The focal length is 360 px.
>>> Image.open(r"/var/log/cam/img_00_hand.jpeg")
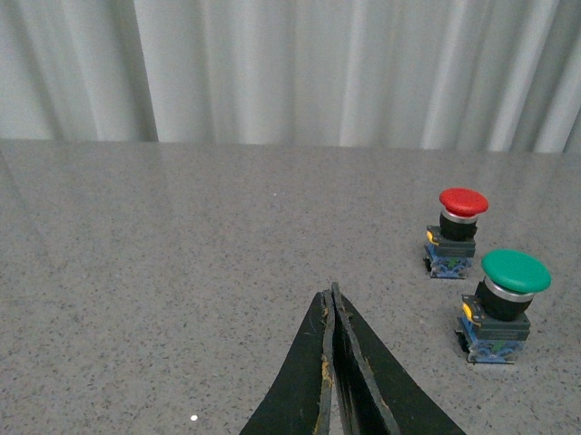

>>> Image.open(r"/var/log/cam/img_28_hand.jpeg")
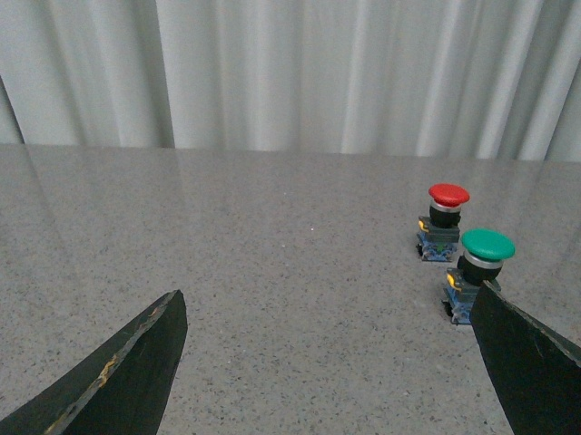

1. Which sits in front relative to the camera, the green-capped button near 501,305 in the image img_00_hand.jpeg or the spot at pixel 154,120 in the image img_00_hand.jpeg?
green-capped button near 501,305 in the image img_00_hand.jpeg
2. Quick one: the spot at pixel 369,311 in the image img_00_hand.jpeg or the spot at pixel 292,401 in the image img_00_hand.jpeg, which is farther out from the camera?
spot at pixel 369,311 in the image img_00_hand.jpeg
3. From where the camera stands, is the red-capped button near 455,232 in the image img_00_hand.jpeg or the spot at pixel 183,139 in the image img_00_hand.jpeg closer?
red-capped button near 455,232 in the image img_00_hand.jpeg
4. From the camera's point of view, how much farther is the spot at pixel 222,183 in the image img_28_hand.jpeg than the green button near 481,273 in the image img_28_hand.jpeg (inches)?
11.2
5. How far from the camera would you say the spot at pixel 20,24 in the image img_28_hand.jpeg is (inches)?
23.3
